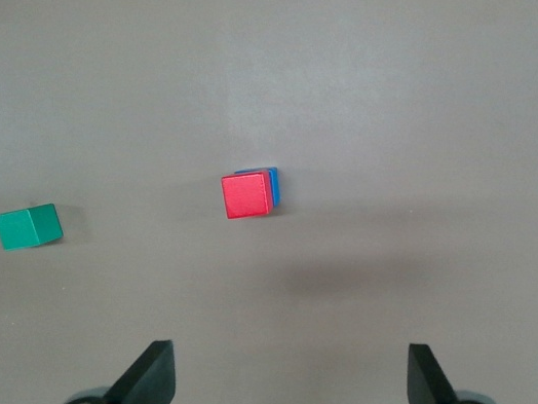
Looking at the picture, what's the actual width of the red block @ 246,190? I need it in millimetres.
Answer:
54
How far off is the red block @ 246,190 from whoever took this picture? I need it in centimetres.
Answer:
45.3
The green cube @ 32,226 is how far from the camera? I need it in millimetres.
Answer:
520
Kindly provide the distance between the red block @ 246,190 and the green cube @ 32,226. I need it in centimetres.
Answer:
30.7
